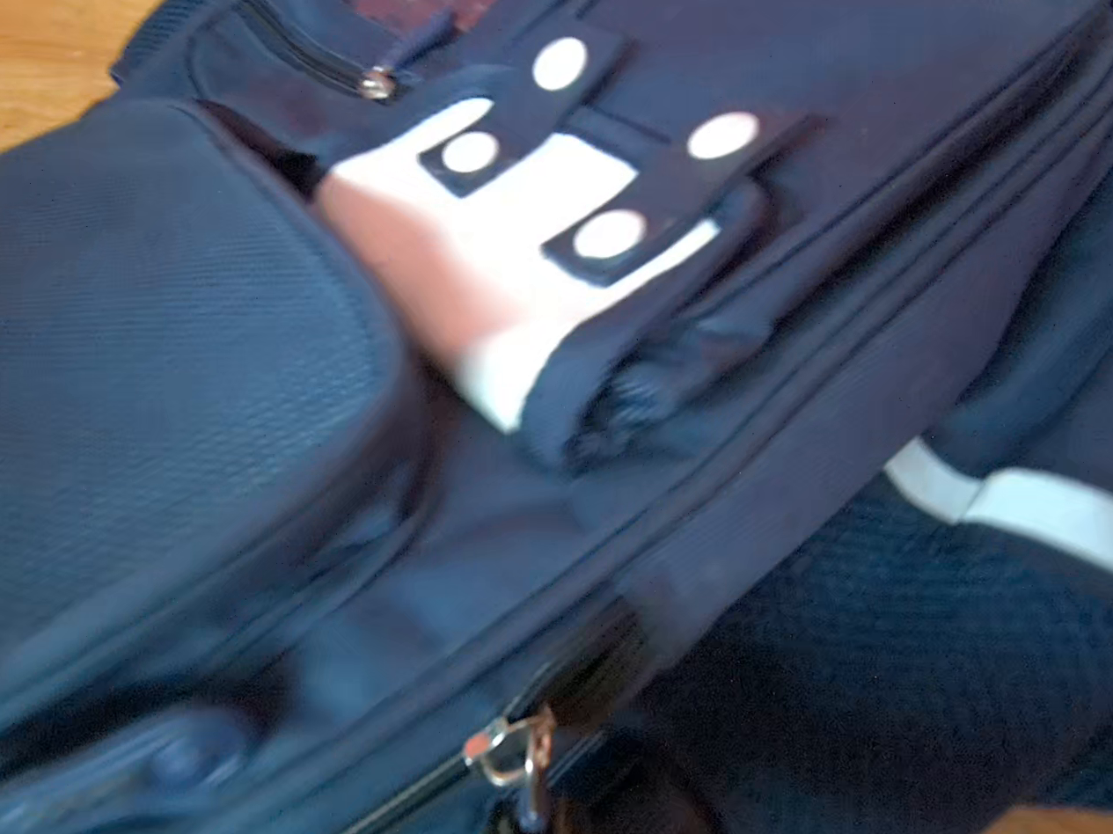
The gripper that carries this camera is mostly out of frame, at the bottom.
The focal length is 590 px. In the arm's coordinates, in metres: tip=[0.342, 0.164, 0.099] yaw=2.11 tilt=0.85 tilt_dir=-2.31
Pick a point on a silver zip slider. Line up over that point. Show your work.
Silver zip slider: pixel (525, 742)
Going straight down, the gripper lands at: (532, 825)
Gap right in the image ≈ -0.001 m
Gap up in the image ≈ 0.012 m
Image right, in the arm's axes = (cos(yaw), sin(yaw)) = (cos(2.11), sin(2.11)) = (-0.513, 0.858)
Image up, in the arm's axes = (-sin(yaw), cos(yaw)) = (-0.858, -0.513)
Move = gap right × image right + gap up × image up = -0.001 × (-0.513, 0.858) + 0.012 × (-0.858, -0.513) = (-0.010, -0.007) m
Target = tip + move = (0.342, 0.164) + (-0.010, -0.007) = (0.332, 0.157) m
Length of the move = √((-0.010)² + (-0.007)²) = 0.012 m
Lined up to begin with (within 0.02 m)? 0.012 < 0.02, so yes
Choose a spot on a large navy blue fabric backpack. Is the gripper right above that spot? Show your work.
Large navy blue fabric backpack: pixel (466, 504)
Going straight down, the gripper lands at: (532, 825)
Gap right in the image ≈ -0.011 m
Gap up in the image ≈ 0.051 m
Image right, in the arm's axes = (cos(yaw), sin(yaw)) = (cos(2.11), sin(2.11)) = (-0.513, 0.858)
Image up, in the arm's axes = (-sin(yaw), cos(yaw)) = (-0.858, -0.513)
Move = gap right × image right + gap up × image up = -0.011 × (-0.513, 0.858) + 0.051 × (-0.858, -0.513) = (-0.038, -0.036) m
Target = tip + move = (0.342, 0.164) + (-0.038, -0.036) = (0.304, 0.128) m
Length of the move = √((-0.038)² + (-0.036)²) = 0.052 m
Lined up (within 0.02 m)? 0.052 ≥ 0.02, so no
